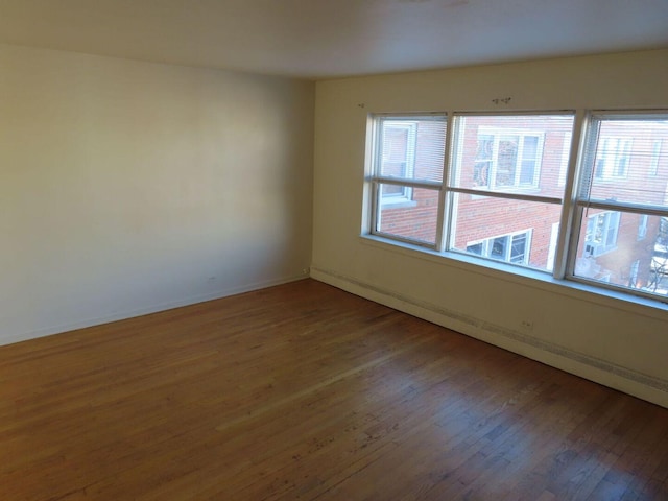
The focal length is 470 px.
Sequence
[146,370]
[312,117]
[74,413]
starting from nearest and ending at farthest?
[74,413] → [146,370] → [312,117]

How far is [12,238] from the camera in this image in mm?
3768

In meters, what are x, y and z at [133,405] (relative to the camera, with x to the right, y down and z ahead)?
(-1.33, 1.02, 3.09)

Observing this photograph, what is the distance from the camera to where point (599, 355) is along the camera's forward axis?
3504 mm

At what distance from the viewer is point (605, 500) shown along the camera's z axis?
240cm

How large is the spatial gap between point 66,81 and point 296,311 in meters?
2.87

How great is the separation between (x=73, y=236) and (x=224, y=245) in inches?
58.4

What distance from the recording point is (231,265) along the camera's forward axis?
5.17 m

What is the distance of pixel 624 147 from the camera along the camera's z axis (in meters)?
3.29

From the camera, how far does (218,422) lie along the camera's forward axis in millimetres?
2934

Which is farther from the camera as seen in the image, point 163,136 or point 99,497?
point 163,136

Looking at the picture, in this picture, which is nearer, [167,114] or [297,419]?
[297,419]

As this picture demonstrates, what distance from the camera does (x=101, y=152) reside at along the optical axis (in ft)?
13.4

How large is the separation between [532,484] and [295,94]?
14.3ft

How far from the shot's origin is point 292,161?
5.46 m

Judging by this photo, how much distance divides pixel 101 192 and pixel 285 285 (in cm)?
229

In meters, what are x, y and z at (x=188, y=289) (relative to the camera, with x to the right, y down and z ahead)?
(-1.52, 0.41, 4.88)

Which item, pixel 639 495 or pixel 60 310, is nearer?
pixel 639 495

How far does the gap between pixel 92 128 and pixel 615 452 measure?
452 cm

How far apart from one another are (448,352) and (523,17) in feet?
8.65

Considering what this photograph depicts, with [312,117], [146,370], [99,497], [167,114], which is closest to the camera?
[99,497]

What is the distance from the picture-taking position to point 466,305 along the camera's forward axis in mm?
4328

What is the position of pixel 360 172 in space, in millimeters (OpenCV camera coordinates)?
(293, -855, 5137)
